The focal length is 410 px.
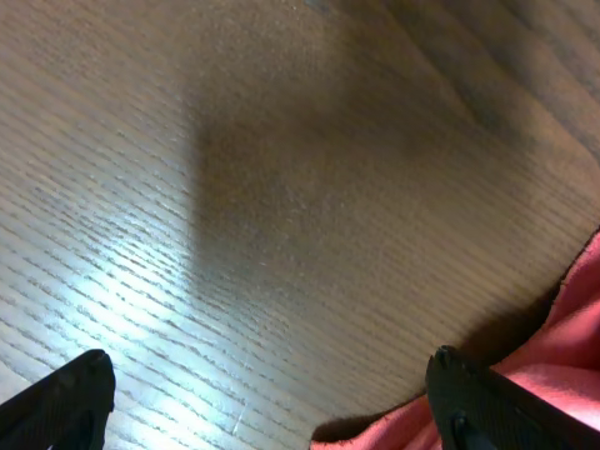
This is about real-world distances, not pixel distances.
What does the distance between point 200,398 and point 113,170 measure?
95 millimetres

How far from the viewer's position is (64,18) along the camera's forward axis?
131 mm

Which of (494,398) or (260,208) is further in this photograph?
(260,208)

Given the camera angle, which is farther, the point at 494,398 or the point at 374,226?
the point at 374,226

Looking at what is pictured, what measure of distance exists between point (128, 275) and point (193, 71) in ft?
0.257

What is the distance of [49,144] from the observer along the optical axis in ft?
0.451

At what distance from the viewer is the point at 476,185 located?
16.1 cm

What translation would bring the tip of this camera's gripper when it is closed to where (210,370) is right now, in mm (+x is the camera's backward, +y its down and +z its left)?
(-65, 24, 28)

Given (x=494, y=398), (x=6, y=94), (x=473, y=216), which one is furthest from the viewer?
(x=473, y=216)

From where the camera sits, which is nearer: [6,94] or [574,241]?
[6,94]

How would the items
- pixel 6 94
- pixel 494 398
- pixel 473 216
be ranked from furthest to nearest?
pixel 473 216, pixel 6 94, pixel 494 398

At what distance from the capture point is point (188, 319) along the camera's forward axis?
0.155 m

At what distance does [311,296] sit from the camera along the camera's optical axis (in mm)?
160

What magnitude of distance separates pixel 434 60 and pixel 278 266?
9.5cm

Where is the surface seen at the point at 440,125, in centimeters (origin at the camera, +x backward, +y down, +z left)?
(-15.5, -3.7, -5.2)

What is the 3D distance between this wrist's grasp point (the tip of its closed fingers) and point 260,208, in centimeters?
7.0

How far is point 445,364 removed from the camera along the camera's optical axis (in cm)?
9.0

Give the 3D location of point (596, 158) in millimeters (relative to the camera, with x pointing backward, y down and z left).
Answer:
(-166, -26, -116)

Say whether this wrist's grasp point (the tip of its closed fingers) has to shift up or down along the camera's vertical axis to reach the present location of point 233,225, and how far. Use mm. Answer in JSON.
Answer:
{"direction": "up", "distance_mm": 34}

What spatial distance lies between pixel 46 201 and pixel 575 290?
20.9cm

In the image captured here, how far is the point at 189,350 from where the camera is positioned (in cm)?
15.7

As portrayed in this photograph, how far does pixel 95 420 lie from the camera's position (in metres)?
0.083

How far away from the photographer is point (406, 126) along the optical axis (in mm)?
154

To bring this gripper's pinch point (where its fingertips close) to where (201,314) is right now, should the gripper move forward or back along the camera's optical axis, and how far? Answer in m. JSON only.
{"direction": "forward", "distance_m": 0.060}

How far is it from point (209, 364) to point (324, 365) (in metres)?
0.046

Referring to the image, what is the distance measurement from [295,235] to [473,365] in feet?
0.277

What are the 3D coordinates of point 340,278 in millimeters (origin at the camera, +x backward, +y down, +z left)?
(-160, 21, -16)
